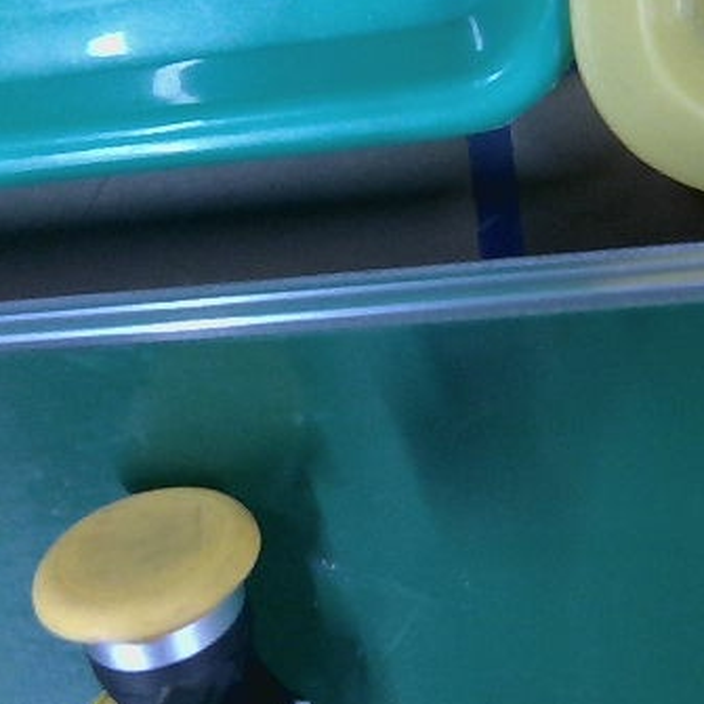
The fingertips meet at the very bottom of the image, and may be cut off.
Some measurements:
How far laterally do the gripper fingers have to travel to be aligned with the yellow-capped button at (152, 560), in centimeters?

left by 6.3cm

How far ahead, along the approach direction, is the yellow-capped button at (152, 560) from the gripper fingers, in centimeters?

1.6cm

